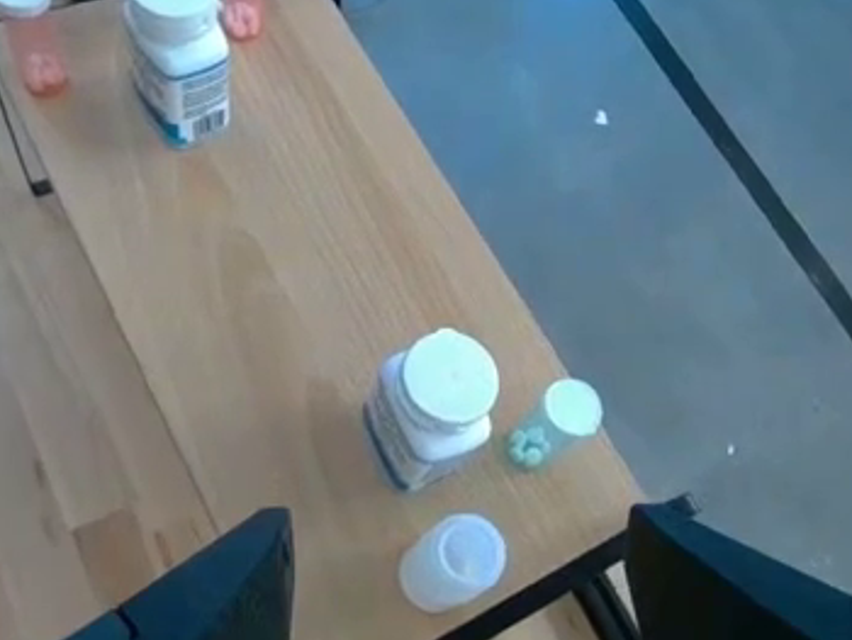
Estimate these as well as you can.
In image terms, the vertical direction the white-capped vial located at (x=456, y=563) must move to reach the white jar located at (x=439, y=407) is up.
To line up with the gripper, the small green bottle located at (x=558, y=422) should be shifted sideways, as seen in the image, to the left.
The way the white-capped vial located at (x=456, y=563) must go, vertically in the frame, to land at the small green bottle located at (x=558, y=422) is up.
